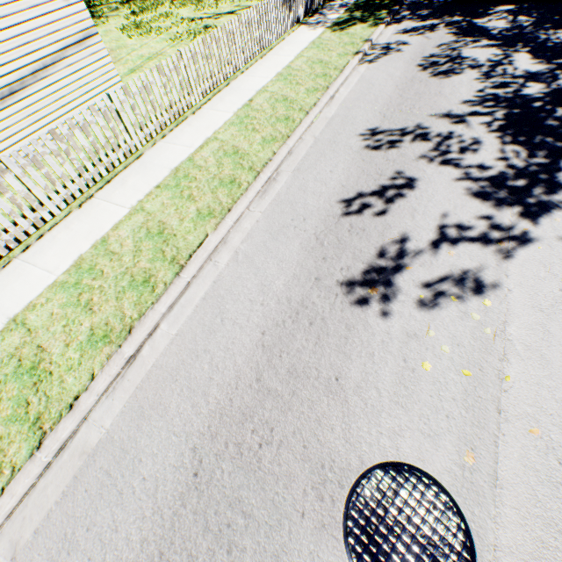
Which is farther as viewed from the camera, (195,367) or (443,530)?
(195,367)

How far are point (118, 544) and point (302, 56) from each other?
12291 millimetres

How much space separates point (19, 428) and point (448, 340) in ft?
17.6

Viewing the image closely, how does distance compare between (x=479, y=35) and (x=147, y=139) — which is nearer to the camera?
(x=147, y=139)

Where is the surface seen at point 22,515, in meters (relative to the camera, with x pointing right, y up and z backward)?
(-2.73, -2.47, -2.96)

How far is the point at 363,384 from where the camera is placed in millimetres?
3385

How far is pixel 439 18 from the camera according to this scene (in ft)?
35.0

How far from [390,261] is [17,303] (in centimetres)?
593

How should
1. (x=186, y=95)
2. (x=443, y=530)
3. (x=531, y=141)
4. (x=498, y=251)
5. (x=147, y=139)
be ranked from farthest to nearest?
(x=186, y=95) → (x=147, y=139) → (x=531, y=141) → (x=498, y=251) → (x=443, y=530)

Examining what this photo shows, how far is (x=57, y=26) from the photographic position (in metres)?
7.10

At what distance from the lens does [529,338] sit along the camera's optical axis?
138 inches

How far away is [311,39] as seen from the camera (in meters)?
10.3

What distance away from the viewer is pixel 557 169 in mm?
5250

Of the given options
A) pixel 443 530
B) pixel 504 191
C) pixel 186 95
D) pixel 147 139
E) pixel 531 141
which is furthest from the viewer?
pixel 186 95

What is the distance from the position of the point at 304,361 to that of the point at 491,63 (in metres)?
10.2

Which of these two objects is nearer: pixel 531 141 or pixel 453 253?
pixel 453 253

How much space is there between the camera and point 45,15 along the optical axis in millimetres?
6832

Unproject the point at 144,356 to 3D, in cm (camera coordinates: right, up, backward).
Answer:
(-188, -103, -387)

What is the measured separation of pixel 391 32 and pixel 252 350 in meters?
12.7

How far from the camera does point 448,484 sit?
2777 mm

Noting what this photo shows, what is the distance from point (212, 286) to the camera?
444 centimetres

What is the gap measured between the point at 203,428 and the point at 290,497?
3.90 feet

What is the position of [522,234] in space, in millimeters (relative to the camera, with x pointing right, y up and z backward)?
(3837, 745, -4457)
